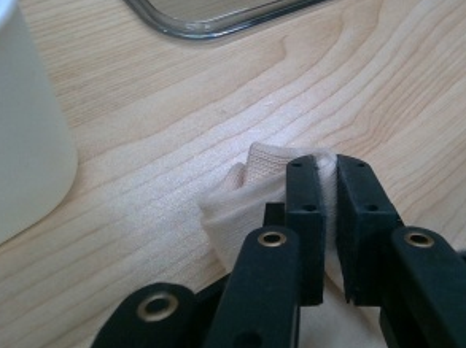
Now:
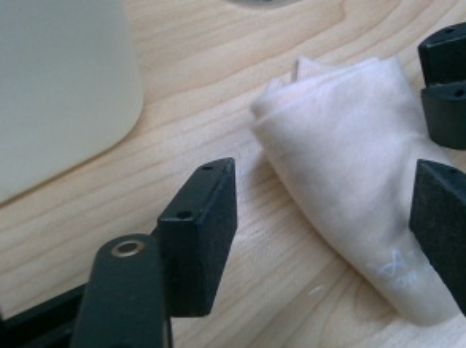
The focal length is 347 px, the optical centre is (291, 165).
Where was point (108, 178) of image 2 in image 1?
[42, 252]
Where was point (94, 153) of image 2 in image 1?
[24, 227]
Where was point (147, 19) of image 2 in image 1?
[77, 64]
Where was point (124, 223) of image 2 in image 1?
[63, 301]
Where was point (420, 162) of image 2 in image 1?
moved
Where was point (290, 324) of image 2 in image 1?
out of view
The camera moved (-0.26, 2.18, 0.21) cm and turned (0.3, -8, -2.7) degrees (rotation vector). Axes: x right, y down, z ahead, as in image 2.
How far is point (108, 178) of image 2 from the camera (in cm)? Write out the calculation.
Match in image 1: (42, 252)
Lens distortion: small
With the camera's turn undone = (42, 252) rotated by (-0.3, 8, 2.7) degrees = (105, 237)
Disparity in y = 237 - 178 = 59 px
Pixels from centre = 237 - 165 = 72 px
Depth = (focal length * move down - pixels from centre * move ahead) / disparity = (347 * 2.18 - 72 * 0.21) / 59 = (756.46 - 15.12) / 59 = 741.34 / 59 = 12.6 cm
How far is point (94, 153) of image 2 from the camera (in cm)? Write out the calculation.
Match in image 1: (24, 227)
Lens distortion: small
With the camera's turn undone = (24, 227) rotated by (-0.3, 8, 2.7) degrees = (92, 213)
Disparity in y = 213 - 153 = 60 px
Pixels from centre = 213 - 165 = 48 px
Depth = (focal length * move down - pixels from centre * move ahead) / disparity = (347 * 2.18 - 48 * 0.21) / 60 = (756.46 - 10.08) / 60 = 746.38 / 60 = 12.4 cm
